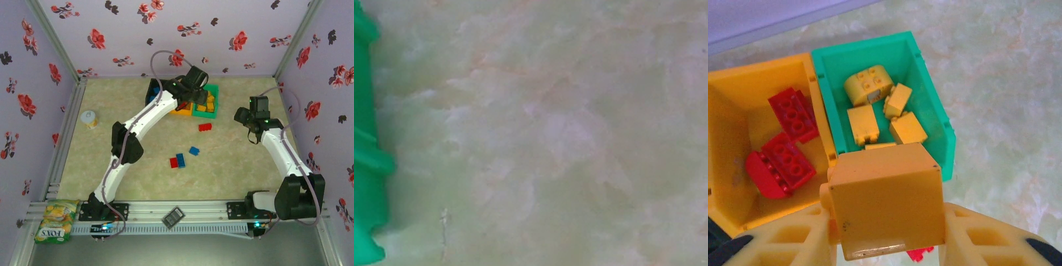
> depth from camera for point (562, 96)
approx. 284 millimetres
> Depth estimate for point (457, 104), please.
approx. 303 millimetres
> Length of the straight line joining point (562, 96) and point (701, 3)?
approx. 91 millimetres
> what depth is point (701, 3) at
approx. 275 millimetres
> Please report the distance between the lens and point (704, 132).
approx. 253 millimetres
> Estimate the camera's range to point (394, 169).
approx. 297 millimetres
